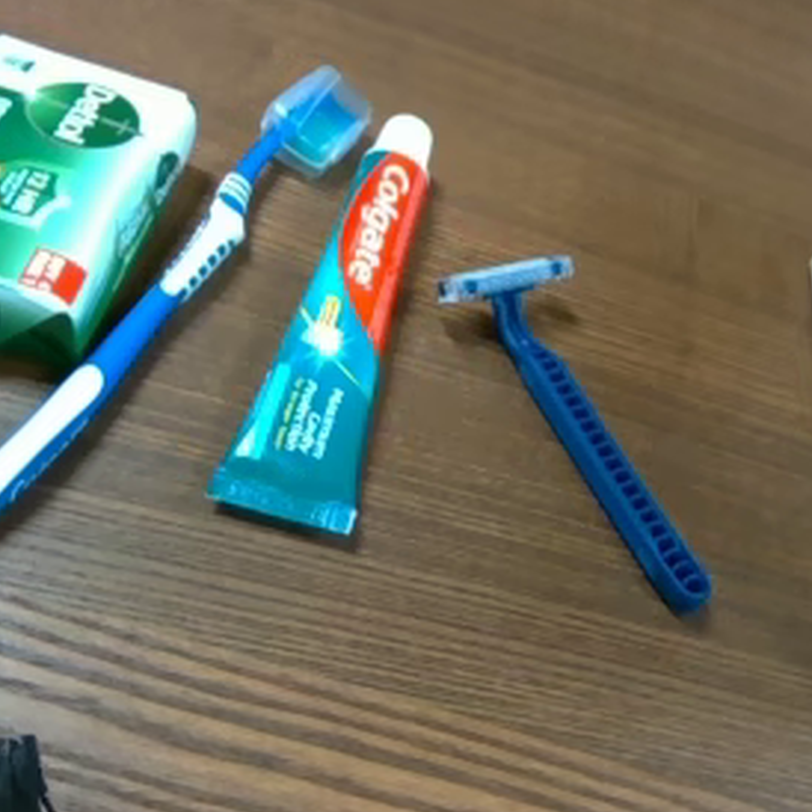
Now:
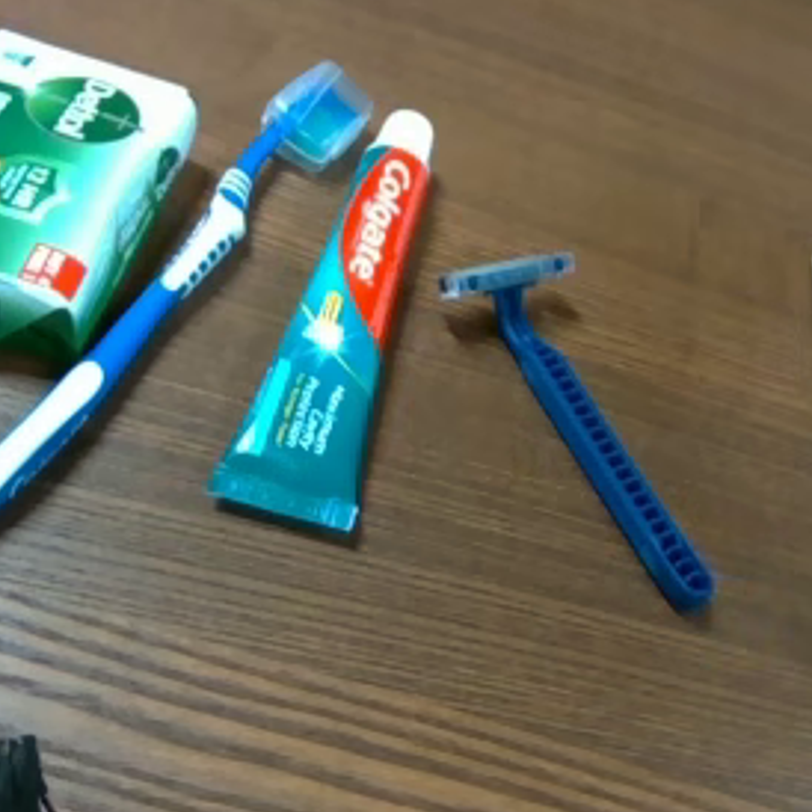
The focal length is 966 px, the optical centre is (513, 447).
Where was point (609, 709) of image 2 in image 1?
[606, 712]
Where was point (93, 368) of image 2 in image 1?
[93, 373]
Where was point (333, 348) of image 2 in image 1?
[332, 352]
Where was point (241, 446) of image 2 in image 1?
[240, 449]
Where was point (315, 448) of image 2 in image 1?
[314, 452]
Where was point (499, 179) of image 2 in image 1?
[497, 183]
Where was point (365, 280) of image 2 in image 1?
[364, 284]
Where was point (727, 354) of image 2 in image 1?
[725, 357]
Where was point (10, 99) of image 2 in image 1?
[10, 104]
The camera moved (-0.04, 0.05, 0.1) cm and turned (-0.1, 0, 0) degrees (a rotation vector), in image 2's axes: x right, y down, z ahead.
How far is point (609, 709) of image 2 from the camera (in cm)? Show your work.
Match in image 1: (606, 712)
Lens distortion: small
With the camera's turn undone = (606, 712) rotated by (0.1, 0, 0) degrees = (606, 710)
Parallax in x = 606 − 609 = -3 px, too small to triangulate
Depth by eye ≈ 22.9 cm
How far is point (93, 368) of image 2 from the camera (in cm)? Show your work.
Match in image 1: (93, 373)
Lens distortion: small
With the camera's turn undone = (93, 373) rotated by (0.1, 0, 0) degrees = (93, 371)
Parallax in y = 371 − 368 = 3 px, too small to triangulate
Depth by eye ≈ 22.3 cm
